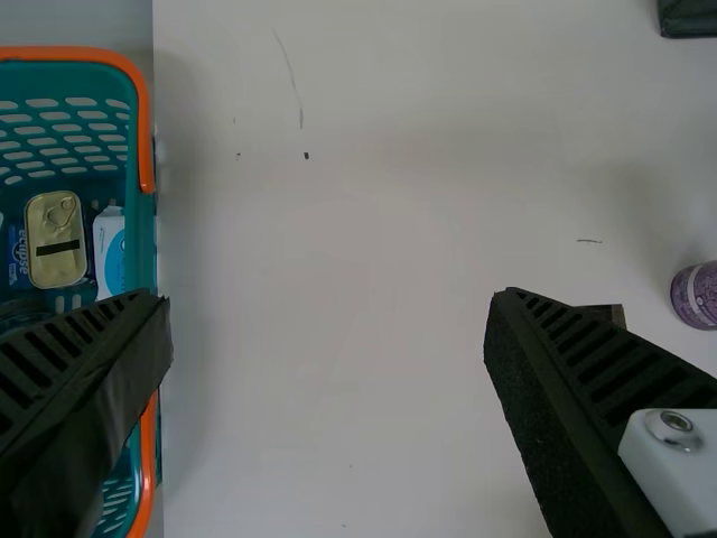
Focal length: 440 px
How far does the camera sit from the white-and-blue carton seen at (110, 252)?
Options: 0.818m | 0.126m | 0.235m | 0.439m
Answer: 0.439m
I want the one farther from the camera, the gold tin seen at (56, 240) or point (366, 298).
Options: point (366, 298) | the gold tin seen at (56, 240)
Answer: the gold tin seen at (56, 240)
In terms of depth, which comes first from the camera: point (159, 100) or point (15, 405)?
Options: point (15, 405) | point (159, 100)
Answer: point (15, 405)
